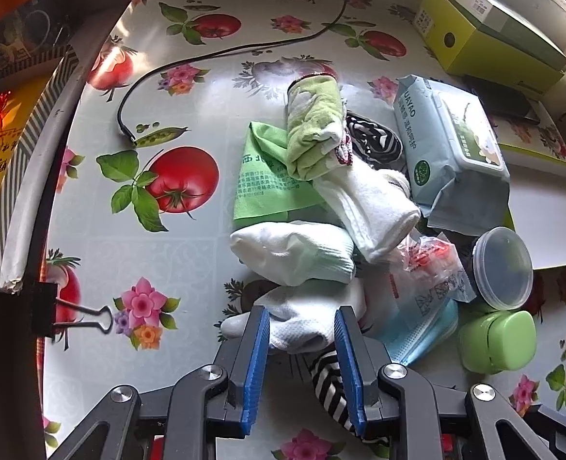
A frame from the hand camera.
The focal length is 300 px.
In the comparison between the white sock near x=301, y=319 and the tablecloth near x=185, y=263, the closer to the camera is the white sock.
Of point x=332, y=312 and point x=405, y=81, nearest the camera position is point x=332, y=312.
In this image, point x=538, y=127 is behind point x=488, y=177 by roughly 14.4 centimetres.
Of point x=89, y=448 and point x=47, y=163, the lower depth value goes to point x=89, y=448.
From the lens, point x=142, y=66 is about 29.5 centimetres away.
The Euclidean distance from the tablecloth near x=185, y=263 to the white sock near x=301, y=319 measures 11.2 centimetres.
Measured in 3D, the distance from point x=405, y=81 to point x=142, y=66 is 30.8 centimetres.
